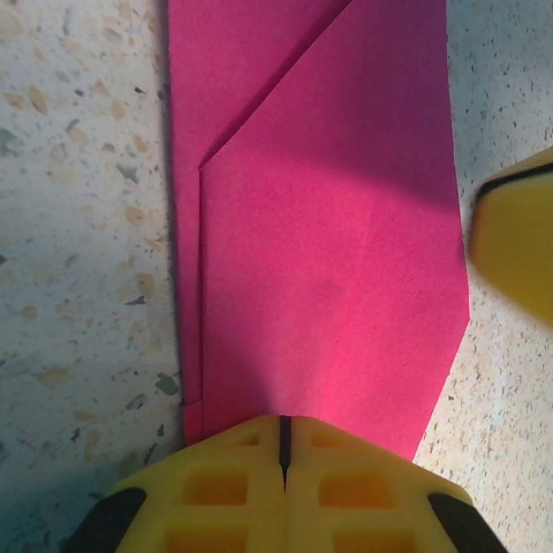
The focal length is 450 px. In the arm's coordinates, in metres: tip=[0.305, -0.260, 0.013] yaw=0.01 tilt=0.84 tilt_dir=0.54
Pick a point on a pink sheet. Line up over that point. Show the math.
Pink sheet: at (322, 277)
Where the gripper would land: (276, 435)
Offset right in the image ≈ 0.011 m
Offset up in the image ≈ 0.033 m
Image right, in the arm's axes = (cos(yaw), sin(yaw)) = (cos(0.01), sin(0.01)) = (1.000, 0.010)
Image up, in the arm's axes = (-sin(yaw), cos(yaw)) = (-0.010, 1.000)
Move = offset right × image right + offset up × image up = 0.011 × (1.000, 0.010) + 0.033 × (-0.010, 1.000) = (0.011, 0.033) m
Goal = tip + move = (0.305, -0.260) + (0.011, 0.033) = (0.316, -0.227) m
Distance to move = √(0.011² + 0.033²) = 0.035 m
Lined up already (within 0.02 m)? 0.035 ≥ 0.02, so no
